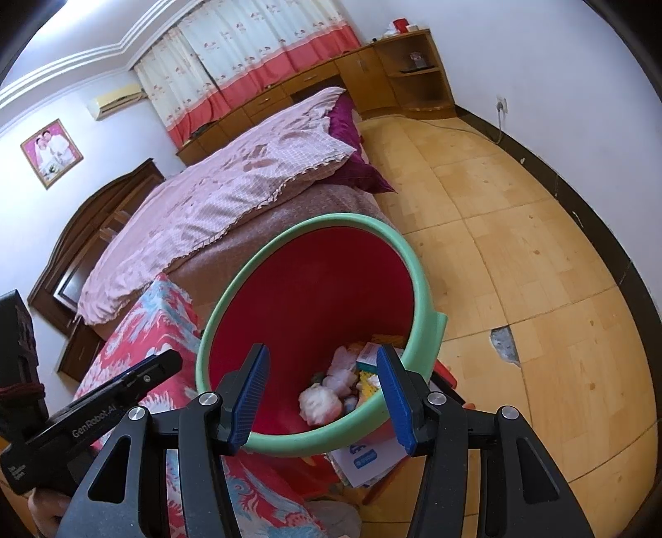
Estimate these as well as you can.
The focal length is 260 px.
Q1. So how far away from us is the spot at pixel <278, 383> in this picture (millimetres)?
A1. 348 millimetres

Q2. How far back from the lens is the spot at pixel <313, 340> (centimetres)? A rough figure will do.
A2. 40 centimetres

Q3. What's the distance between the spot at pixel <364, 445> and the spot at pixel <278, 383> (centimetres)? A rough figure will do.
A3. 17 centimetres

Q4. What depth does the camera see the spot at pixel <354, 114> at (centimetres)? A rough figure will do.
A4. 187 centimetres

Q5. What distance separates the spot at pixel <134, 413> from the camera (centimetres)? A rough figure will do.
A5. 6 centimetres

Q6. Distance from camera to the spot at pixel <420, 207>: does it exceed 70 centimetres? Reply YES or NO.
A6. YES

